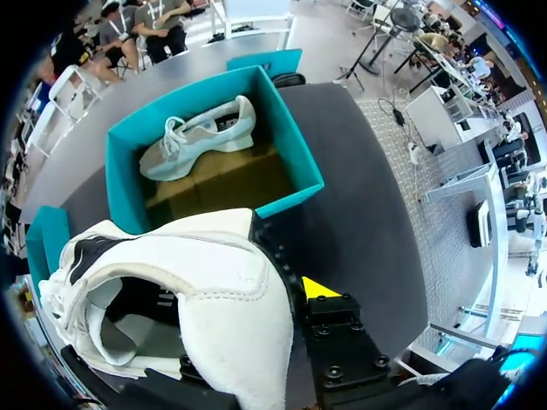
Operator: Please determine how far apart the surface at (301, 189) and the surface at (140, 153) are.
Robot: 17.0 in.
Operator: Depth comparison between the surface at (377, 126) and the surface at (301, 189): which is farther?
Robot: The surface at (377, 126).
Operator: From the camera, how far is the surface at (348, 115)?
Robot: 18.9 in.
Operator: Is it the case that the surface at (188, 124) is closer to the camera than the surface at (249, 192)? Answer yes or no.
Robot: Yes.
